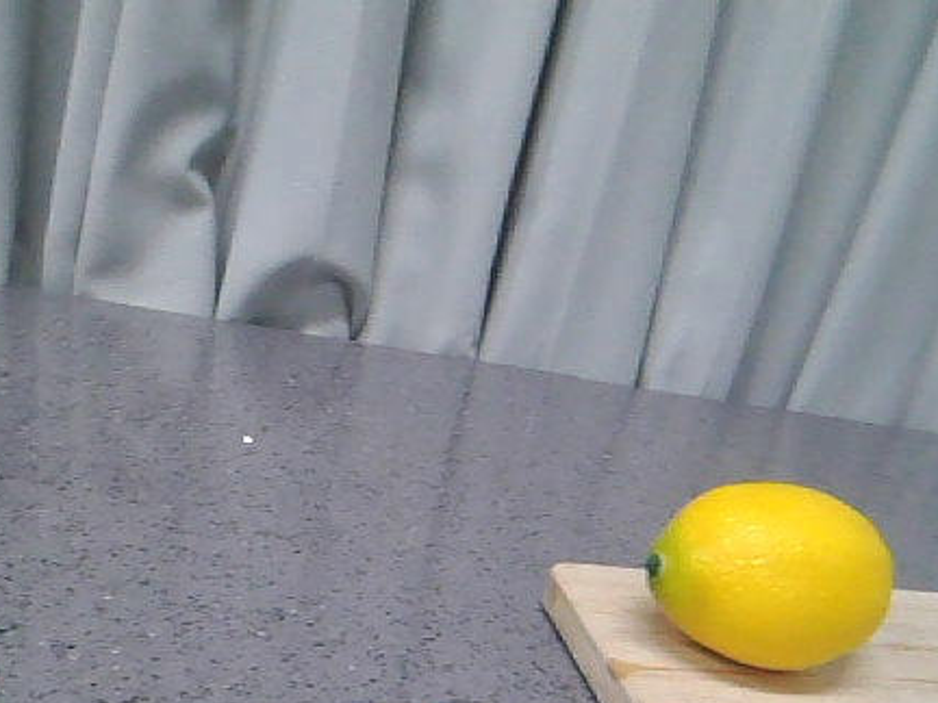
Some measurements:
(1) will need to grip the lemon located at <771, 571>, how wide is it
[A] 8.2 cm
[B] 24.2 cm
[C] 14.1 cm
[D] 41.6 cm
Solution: [A] 8.2 cm
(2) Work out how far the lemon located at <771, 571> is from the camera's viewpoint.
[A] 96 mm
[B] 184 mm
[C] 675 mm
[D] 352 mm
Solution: [D] 352 mm
